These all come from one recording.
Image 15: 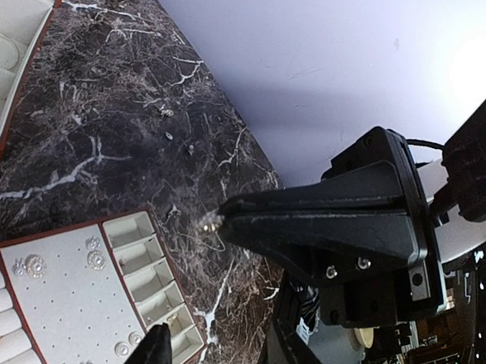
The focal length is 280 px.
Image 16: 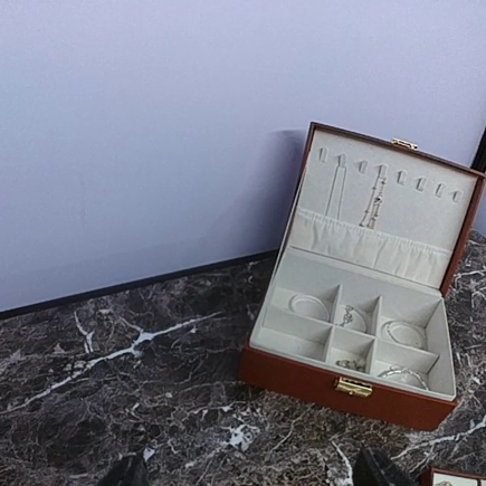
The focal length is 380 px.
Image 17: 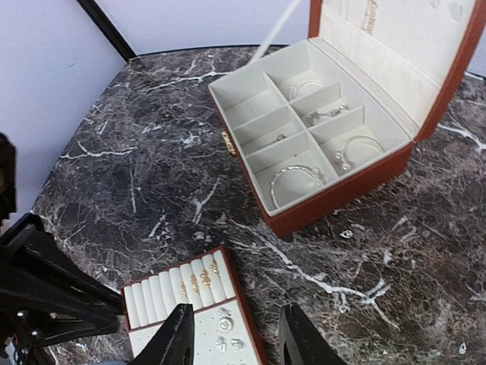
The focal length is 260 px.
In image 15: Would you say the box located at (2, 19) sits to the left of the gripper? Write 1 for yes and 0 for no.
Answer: 1
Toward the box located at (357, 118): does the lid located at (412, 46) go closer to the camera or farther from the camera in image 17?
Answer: farther
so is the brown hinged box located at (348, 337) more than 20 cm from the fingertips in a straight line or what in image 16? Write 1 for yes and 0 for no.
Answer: 1
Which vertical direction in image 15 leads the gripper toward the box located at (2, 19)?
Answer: up
